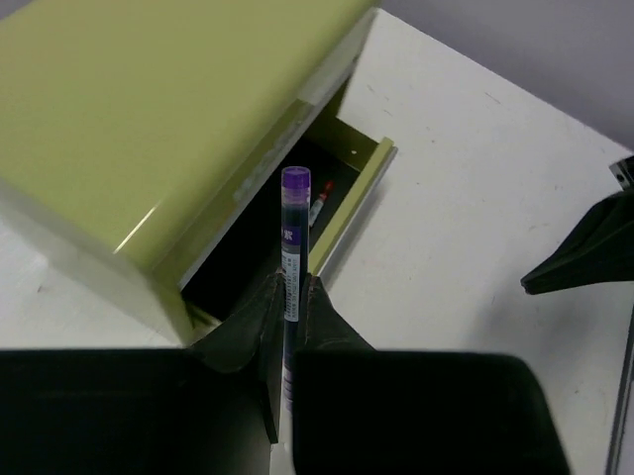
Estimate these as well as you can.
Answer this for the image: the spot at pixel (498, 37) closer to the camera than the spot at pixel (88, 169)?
No.

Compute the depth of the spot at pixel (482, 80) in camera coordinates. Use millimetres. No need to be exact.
Approx. 568 mm.

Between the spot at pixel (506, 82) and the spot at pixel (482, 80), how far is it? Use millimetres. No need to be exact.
Approx. 41 mm.

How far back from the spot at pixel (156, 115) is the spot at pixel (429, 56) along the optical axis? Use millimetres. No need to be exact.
Approx. 378 mm.

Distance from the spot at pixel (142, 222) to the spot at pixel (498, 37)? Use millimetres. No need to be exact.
Approx. 621 mm.

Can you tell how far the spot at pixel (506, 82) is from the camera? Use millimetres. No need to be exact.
Approx. 578 mm.

